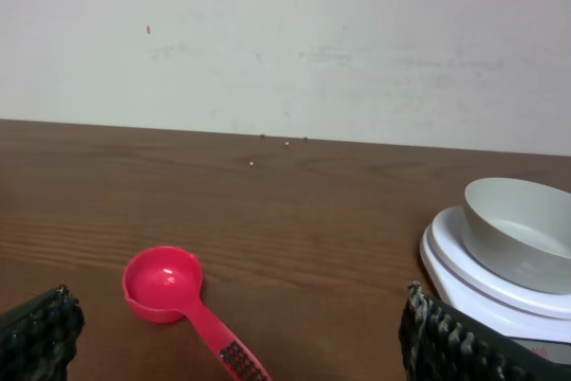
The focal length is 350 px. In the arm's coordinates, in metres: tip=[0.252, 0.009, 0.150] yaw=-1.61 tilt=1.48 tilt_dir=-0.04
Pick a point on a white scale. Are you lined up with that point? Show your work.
White scale: pixel (533, 316)
Spot straight below the gripper: below the picture
Gap right in the picture: about 0.233 m
Gap up in the picture: about 0.114 m
Picture right, in the arm's axes = (cos(yaw), sin(yaw)) = (cos(-1.61), sin(-1.61)) = (-0.039, -0.999)
Picture up, in the arm's axes = (-sin(yaw), cos(yaw)) = (0.999, -0.039)
Move = gap right * picture right + gap up * picture up = 0.233 * (-0.039, -0.999) + 0.114 * (0.999, -0.039) = (0.105, -0.237) m
Goal = tip + move = (0.252, 0.009) + (0.105, -0.237) = (0.357, -0.228) m
Distance to move = sqrt(0.105^2 + (-0.237)^2) = 0.259 m
Lined up (within 0.02 m)? 0.259 >= 0.02, so no
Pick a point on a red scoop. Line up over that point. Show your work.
Red scoop: pixel (162, 273)
Spot straight below the gripper: below the picture
Gap right in the picture: about -0.067 m
Gap up in the picture: about 0.156 m
Picture right, in the arm's axes = (cos(yaw), sin(yaw)) = (cos(-1.61), sin(-1.61)) = (-0.039, -0.999)
Picture up, in the arm's axes = (-sin(yaw), cos(yaw)) = (0.999, -0.039)
Move = gap right * picture right + gap up * picture up = -0.067 * (-0.039, -0.999) + 0.156 * (0.999, -0.039) = (0.158, 0.061) m
Goal = tip + move = (0.252, 0.009) + (0.158, 0.061) = (0.410, 0.070) m
Distance to move = sqrt(0.158^2 + 0.061^2) = 0.169 m
Already lined up (within 0.02 m)? 0.169 >= 0.02, so no
